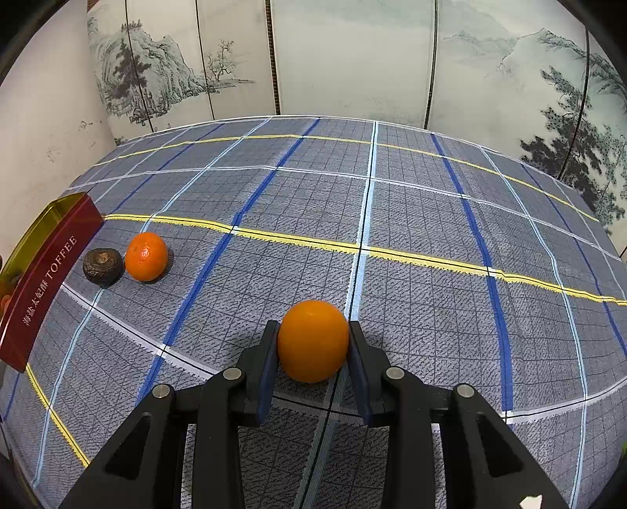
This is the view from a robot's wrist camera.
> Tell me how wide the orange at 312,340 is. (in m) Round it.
0.03 m
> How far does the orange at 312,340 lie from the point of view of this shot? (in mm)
96 mm
